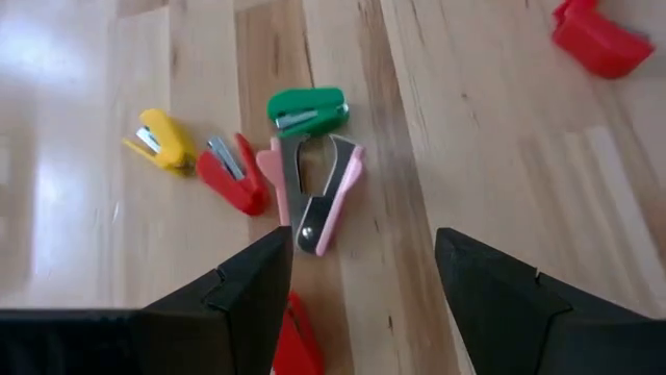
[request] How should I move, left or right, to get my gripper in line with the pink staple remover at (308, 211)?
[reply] It's left for the pink staple remover at (308, 211).
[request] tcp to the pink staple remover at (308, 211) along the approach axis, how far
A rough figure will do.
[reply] Estimated 5 centimetres.
